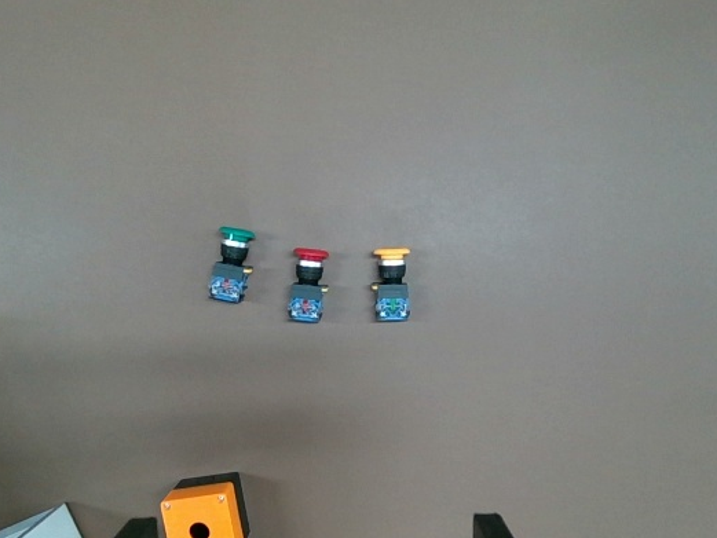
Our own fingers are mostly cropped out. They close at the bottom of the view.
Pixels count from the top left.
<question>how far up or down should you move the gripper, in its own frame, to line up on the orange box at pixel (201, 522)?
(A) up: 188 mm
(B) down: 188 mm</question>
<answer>B</answer>
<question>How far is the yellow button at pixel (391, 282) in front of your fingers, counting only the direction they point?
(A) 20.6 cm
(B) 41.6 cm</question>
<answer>B</answer>
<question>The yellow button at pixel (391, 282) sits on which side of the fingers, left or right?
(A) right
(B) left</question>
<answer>A</answer>
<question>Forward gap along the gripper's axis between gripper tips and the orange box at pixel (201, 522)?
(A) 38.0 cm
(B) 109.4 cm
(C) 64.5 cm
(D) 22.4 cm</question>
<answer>A</answer>
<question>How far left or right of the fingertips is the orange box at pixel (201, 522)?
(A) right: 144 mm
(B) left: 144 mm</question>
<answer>B</answer>
